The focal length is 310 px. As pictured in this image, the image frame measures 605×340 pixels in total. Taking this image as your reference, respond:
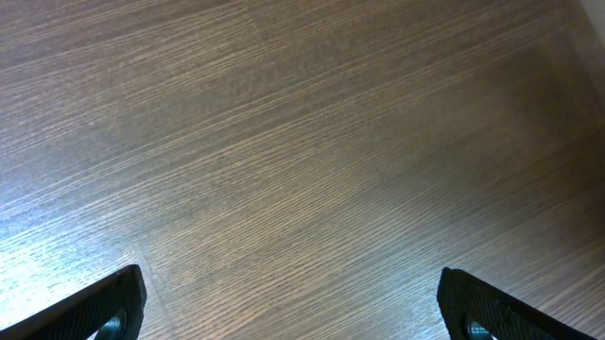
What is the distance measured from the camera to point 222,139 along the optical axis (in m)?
0.262

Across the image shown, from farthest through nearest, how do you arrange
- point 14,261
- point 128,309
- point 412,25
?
point 412,25, point 14,261, point 128,309

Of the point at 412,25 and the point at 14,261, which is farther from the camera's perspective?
the point at 412,25

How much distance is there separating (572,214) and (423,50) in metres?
0.220

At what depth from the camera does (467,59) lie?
300mm

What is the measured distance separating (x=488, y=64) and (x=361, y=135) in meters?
0.152

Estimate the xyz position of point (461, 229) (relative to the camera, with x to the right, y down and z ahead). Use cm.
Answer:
(15.1, 5.7, 28.4)

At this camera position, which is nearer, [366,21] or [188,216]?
[188,216]

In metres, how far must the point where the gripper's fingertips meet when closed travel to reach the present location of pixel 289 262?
0.173

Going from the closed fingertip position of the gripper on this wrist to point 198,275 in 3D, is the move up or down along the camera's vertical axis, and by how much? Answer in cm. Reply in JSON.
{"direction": "down", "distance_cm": 5.3}

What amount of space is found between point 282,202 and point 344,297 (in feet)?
0.322

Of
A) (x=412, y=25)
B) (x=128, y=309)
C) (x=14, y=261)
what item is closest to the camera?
(x=128, y=309)

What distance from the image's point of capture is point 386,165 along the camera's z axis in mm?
279

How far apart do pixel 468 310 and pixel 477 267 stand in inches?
9.52

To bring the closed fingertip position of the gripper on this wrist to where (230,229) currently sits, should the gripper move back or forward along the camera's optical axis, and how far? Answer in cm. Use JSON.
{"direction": "forward", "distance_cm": 16.2}

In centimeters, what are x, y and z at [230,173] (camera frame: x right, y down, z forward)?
(-5.9, 0.4, 26.1)

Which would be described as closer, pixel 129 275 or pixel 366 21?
pixel 129 275

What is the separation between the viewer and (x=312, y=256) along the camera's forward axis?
0.867 feet

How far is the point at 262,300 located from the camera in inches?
10.07

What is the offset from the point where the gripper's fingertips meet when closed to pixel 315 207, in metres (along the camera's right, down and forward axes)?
(0.014, -0.001, 0.173)

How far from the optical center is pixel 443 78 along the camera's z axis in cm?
29.4

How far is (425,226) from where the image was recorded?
0.918ft

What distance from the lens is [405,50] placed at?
0.292 meters

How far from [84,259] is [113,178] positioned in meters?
0.067

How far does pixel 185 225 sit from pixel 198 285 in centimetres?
5.1

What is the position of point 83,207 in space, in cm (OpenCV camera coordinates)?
(-17.3, 3.1, 24.4)

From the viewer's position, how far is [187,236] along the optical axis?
0.252 meters
